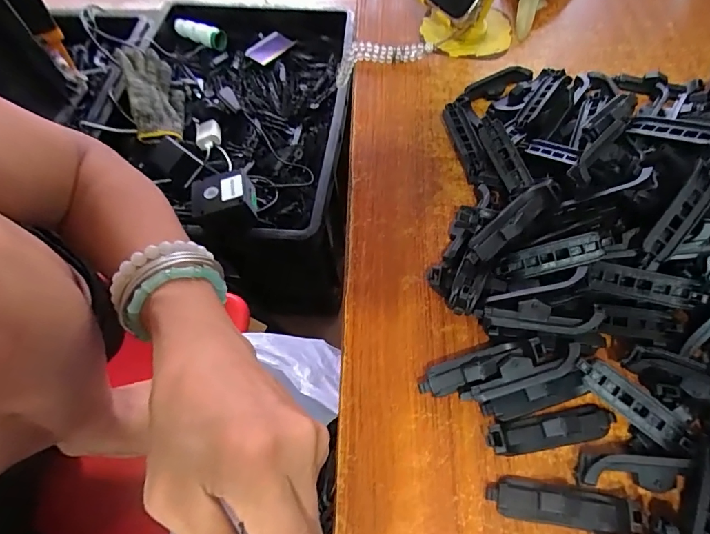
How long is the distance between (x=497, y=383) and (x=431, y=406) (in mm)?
41

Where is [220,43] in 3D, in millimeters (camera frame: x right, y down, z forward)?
(-295, -504, 1008)

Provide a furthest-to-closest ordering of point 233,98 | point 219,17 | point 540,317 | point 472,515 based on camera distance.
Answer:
1. point 219,17
2. point 233,98
3. point 540,317
4. point 472,515

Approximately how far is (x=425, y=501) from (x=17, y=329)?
0.20 m

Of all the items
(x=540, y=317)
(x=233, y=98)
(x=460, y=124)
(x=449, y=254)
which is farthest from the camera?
(x=233, y=98)

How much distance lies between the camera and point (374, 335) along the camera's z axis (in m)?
0.28

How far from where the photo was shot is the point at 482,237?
275mm

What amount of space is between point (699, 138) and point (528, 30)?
232 mm

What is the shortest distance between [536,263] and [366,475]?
0.533ft

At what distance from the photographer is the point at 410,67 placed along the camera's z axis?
0.40m

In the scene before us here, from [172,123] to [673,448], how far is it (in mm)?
864

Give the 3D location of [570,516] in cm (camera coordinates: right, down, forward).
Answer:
(11.2, 12.8, 21.7)

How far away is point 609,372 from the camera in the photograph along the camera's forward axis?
23.2cm

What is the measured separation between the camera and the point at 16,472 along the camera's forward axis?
36.5 centimetres

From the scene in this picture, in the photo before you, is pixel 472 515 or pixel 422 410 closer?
pixel 472 515

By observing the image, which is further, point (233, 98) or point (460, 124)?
point (233, 98)

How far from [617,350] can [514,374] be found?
80 mm

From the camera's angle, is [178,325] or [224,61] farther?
[224,61]

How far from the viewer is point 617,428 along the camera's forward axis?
0.24 metres

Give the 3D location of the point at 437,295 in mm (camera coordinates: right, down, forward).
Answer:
(57, 19, 287)

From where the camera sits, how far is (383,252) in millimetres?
309

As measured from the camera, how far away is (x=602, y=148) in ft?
0.89

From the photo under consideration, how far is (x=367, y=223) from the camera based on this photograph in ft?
1.05
